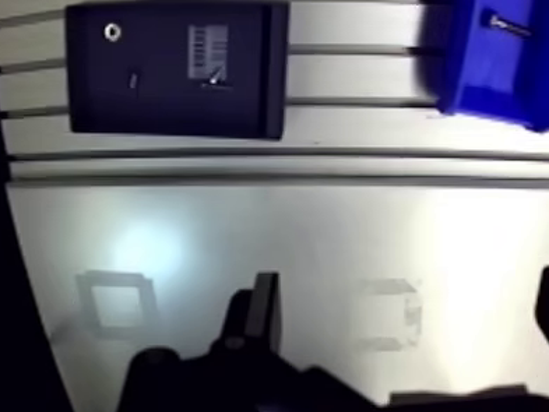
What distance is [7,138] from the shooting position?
1.771 feet

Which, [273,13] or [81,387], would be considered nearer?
[273,13]

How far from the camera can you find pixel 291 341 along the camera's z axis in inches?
23.63

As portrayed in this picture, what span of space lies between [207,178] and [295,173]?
89 mm

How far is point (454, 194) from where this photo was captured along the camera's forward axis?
0.512 metres

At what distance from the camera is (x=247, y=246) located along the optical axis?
557 mm

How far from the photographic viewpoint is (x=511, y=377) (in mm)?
601

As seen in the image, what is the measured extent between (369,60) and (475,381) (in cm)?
40.9

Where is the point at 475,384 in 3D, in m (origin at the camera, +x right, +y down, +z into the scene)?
(0.248, 0.223, 0.608)

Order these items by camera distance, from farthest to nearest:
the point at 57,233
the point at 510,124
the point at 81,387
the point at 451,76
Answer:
the point at 81,387 > the point at 57,233 > the point at 510,124 > the point at 451,76

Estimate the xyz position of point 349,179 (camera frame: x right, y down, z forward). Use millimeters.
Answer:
(74, -26, 525)

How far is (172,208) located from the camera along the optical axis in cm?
54.6

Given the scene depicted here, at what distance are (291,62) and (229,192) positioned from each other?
0.465ft

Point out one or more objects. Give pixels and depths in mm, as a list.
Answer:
- small metal bolt (504, 24): 435 mm
- smooth sheet (328, 246): 548 mm
- dark tray (175, 69): 490 mm
- tiny screw (133, 83): 498 mm

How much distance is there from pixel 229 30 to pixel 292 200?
0.580 ft

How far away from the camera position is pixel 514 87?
468 mm

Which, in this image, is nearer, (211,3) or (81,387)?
(211,3)

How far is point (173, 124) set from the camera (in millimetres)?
508
